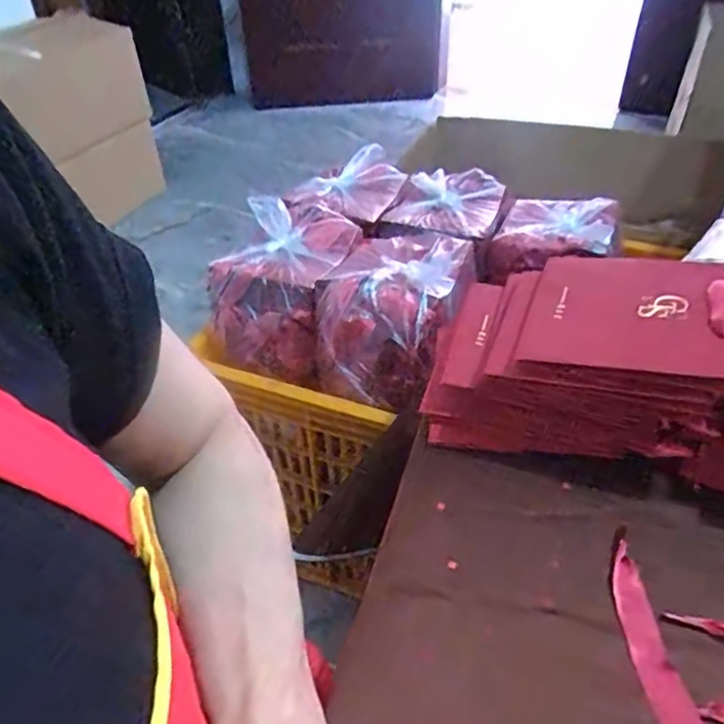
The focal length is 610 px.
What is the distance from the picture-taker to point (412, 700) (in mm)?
328

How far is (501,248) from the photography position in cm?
77.3

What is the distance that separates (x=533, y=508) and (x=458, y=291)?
303mm

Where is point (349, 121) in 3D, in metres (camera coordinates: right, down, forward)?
(-0.051, -1.010, 2.574)

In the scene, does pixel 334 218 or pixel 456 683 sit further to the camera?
pixel 334 218

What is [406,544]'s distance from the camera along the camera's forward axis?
0.393 meters

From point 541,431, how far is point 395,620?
0.170 metres

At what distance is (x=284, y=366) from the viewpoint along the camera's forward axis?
69.4cm

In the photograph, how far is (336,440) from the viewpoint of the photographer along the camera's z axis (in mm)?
699

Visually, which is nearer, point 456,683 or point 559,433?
point 456,683

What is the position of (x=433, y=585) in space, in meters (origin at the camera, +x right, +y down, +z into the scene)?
(0.044, 0.136, 0.373)

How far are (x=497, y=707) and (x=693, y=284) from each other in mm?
297

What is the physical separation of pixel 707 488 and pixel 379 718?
25.7 centimetres

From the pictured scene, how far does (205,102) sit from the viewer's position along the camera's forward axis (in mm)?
2538

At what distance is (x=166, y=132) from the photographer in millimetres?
2464

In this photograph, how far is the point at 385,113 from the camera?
2.507 meters

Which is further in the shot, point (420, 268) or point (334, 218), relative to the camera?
point (334, 218)

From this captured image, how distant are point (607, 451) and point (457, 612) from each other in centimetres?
16.0

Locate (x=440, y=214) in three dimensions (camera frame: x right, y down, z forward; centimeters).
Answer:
(10.5, -19.7, 81.9)

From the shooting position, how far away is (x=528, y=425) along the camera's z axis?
43.9 centimetres

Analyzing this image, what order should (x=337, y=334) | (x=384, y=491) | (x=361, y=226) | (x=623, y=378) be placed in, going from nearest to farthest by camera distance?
1. (x=623, y=378)
2. (x=337, y=334)
3. (x=384, y=491)
4. (x=361, y=226)

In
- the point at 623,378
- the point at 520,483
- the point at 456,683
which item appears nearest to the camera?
the point at 456,683

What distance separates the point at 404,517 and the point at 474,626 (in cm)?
8.2
